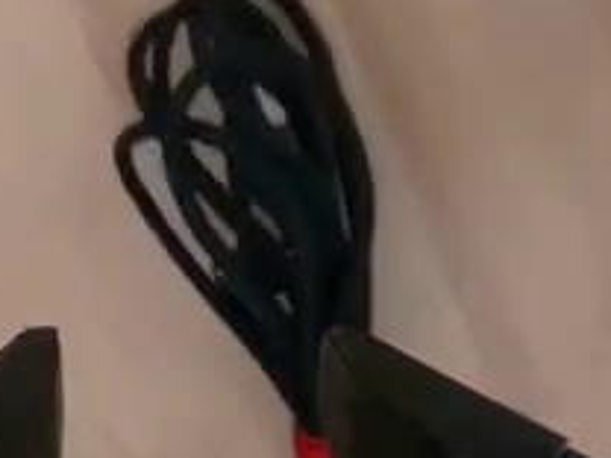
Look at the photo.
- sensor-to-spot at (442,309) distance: 19 centimetres
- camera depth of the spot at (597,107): 17 centimetres
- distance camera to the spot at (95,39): 17 centimetres
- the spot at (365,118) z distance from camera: 18 centimetres
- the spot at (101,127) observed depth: 18 centimetres
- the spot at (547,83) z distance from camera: 17 centimetres
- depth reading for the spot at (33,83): 18 centimetres
